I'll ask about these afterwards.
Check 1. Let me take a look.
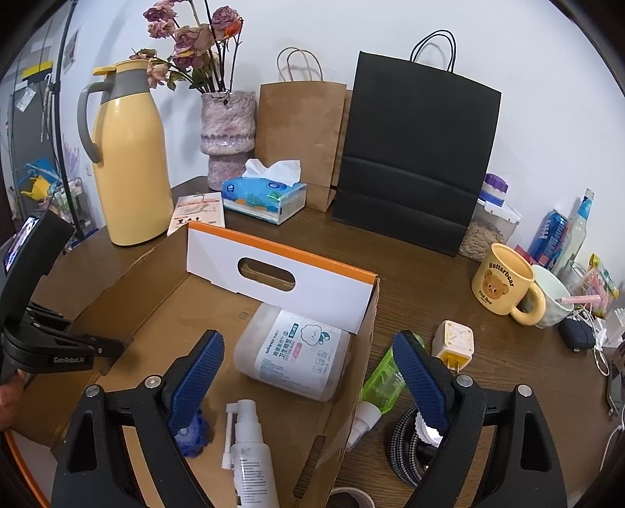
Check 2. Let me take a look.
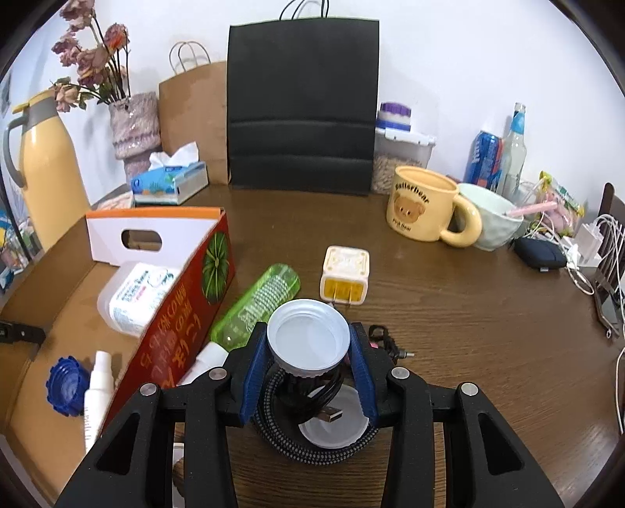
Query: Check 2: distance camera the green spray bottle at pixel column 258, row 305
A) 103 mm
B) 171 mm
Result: B) 171 mm
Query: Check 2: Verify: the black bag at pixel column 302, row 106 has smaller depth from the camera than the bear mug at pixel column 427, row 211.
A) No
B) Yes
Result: A) No
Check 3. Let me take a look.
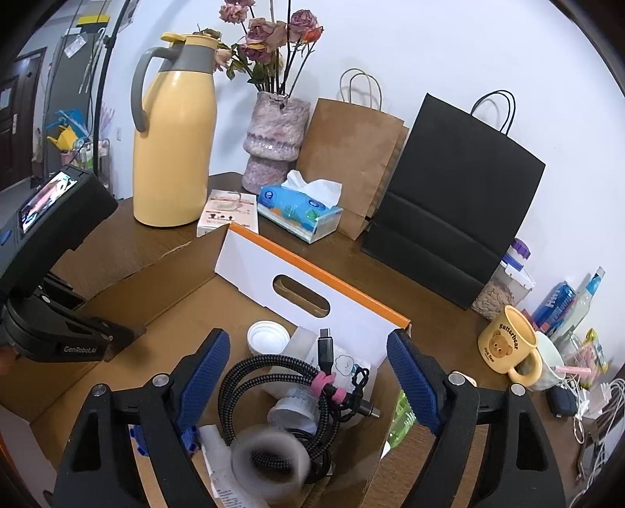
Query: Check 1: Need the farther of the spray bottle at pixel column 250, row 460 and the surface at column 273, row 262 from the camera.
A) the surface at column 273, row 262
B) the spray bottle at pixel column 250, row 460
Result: A) the surface at column 273, row 262
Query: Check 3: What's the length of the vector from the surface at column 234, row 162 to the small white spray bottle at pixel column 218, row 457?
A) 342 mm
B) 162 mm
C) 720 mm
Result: C) 720 mm
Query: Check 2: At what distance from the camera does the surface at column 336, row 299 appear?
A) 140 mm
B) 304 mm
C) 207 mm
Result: C) 207 mm
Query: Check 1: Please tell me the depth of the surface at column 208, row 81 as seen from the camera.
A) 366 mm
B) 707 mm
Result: A) 366 mm
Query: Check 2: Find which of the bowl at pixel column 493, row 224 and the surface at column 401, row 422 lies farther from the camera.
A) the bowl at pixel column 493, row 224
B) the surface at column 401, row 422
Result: A) the bowl at pixel column 493, row 224
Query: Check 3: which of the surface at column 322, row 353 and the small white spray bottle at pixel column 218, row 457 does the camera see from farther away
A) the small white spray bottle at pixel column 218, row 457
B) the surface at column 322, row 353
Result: B) the surface at column 322, row 353
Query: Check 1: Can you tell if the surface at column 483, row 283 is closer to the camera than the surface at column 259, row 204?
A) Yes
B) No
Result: A) Yes
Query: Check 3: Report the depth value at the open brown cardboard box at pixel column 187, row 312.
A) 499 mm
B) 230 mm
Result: B) 230 mm
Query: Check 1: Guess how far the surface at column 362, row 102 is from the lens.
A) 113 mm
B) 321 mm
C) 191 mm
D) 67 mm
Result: B) 321 mm
